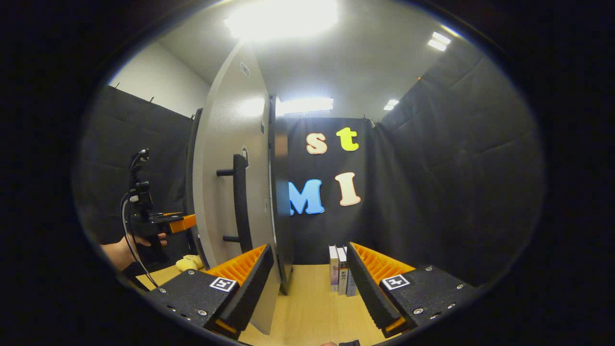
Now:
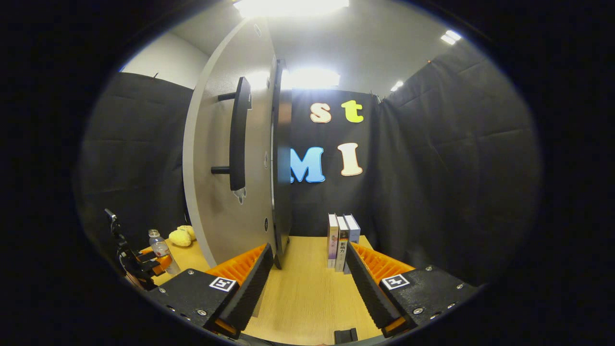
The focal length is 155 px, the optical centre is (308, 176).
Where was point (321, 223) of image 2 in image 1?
[322, 253]
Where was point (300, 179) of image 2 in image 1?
[300, 211]
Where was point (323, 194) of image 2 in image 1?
[323, 225]
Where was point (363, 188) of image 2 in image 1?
[363, 217]
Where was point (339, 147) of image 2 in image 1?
[336, 177]
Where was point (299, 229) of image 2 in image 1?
[301, 259]
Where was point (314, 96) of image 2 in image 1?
[309, 126]
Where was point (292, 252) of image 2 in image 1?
[296, 280]
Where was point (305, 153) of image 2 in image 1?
[304, 186]
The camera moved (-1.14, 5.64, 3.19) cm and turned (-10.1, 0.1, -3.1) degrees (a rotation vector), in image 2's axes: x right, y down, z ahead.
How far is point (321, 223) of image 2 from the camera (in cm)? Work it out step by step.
In image 1: (322, 253)
Lens distortion: too large to triangulate
Depth by eye ~ 102.4 cm
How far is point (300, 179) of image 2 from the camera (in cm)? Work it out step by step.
In image 1: (300, 211)
Lens distortion: small
Corrected for the turn = (300, 211) rotated by (10.1, -0.1, 3.1) degrees = (299, 183)
Shift in y = 183 - 179 = 4 px, too small to triangulate
Depth by eye ~ 105.8 cm
